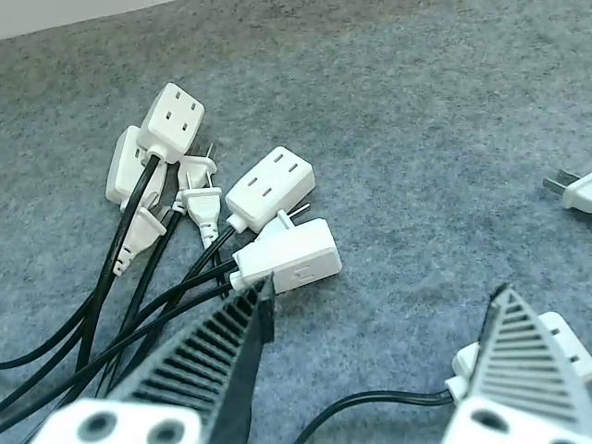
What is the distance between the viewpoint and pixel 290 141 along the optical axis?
0.30m

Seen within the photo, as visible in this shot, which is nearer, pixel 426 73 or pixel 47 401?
pixel 47 401

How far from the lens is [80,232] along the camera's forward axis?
29.4 centimetres

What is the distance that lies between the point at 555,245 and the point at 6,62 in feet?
1.78

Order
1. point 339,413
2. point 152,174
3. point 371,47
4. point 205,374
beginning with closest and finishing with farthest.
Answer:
1. point 205,374
2. point 339,413
3. point 152,174
4. point 371,47

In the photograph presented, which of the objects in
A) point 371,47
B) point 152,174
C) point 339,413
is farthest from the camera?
point 371,47

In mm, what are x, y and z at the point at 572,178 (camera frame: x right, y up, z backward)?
(167, 28, -255)

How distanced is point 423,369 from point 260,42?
316 mm

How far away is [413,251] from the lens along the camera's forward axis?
247 mm

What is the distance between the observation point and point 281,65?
358mm

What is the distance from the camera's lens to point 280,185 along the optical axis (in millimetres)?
249

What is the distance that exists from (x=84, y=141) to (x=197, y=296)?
0.19 m

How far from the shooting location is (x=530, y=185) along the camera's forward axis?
26.2 centimetres

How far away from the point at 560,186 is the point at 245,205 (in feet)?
0.62

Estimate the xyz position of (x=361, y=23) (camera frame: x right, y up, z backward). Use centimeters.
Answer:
(5.7, 18.1, -38.0)

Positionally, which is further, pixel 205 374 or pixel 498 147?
pixel 498 147

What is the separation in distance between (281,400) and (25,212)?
239 millimetres

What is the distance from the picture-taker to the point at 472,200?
0.26 m

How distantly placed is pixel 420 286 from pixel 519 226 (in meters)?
0.07

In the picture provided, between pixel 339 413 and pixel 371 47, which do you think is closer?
pixel 339 413

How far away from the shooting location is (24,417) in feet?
0.71

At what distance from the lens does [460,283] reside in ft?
0.76

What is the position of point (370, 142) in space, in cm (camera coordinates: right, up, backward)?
(5.3, 5.9, -30.3)
